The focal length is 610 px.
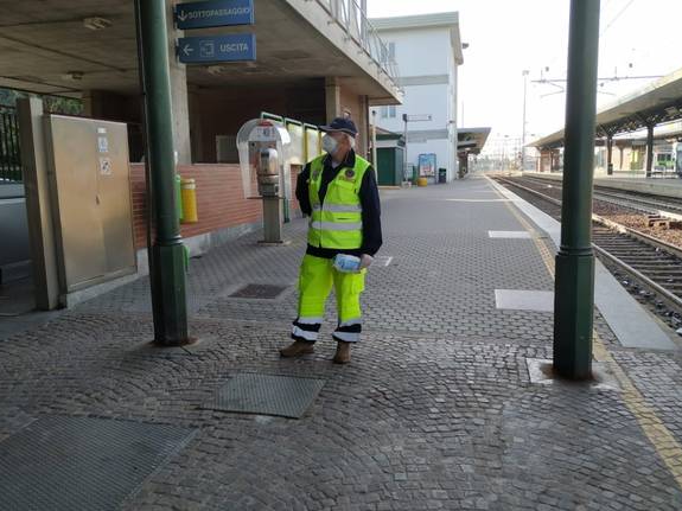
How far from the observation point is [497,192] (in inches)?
1121

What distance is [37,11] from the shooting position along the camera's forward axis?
41.5 ft

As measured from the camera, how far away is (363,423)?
368 centimetres

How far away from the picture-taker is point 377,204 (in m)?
4.68

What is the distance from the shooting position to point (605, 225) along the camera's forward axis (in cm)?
1508

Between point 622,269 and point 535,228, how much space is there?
3.90 meters

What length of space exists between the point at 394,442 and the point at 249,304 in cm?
361

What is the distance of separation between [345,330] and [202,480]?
1886mm

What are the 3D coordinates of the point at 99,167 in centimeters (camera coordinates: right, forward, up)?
(-278, 699, 101)

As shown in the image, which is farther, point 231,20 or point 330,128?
point 231,20

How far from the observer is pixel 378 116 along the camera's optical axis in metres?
53.5

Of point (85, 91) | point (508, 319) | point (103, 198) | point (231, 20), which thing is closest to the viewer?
point (508, 319)

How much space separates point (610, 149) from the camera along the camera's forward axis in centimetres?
6128

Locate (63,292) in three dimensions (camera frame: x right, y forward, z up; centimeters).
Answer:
(-298, 654, -40)

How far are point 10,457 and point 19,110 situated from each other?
4004mm

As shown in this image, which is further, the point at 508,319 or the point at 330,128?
the point at 508,319

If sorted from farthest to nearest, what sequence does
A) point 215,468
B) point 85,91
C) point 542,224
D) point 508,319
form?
1. point 85,91
2. point 542,224
3. point 508,319
4. point 215,468

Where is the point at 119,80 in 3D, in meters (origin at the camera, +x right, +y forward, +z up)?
(-7.79, 21.40, 6.17)

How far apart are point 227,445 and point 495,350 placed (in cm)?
248

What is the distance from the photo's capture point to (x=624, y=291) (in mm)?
7065

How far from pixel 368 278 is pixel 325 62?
40.5 feet

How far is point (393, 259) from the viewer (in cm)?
944

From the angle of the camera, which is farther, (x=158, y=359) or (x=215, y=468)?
(x=158, y=359)
